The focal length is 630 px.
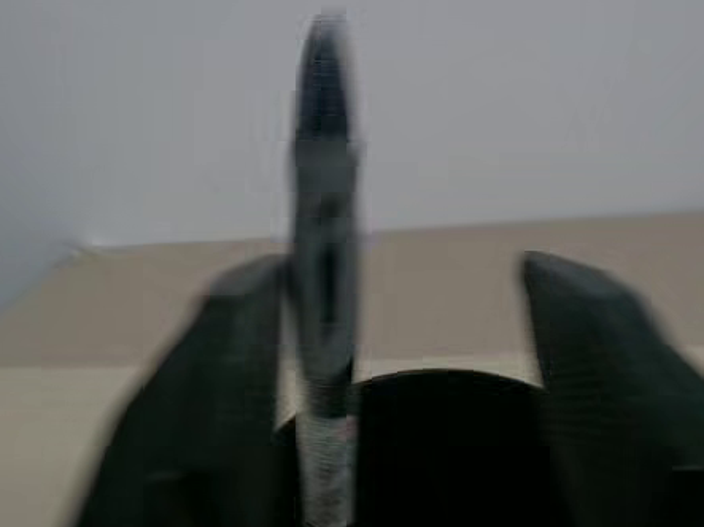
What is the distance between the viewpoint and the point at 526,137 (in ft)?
1.59

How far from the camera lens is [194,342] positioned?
74mm

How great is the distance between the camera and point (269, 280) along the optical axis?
9.2cm

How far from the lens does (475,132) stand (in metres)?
0.48

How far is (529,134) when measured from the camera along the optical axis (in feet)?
1.59

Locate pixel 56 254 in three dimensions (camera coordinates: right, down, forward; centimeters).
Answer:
(-26.5, -0.8, 56.0)

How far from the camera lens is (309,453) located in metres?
0.12

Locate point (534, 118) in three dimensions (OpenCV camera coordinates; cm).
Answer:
(14.1, -11.3, 48.0)

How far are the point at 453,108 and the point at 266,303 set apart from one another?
1.373 feet

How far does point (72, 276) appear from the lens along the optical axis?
0.54 metres

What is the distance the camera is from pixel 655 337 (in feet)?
0.24

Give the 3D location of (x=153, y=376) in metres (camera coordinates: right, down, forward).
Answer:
(-0.022, 0.013, 0.071)

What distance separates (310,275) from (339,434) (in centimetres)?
3.5

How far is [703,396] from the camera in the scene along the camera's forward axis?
6.9 centimetres
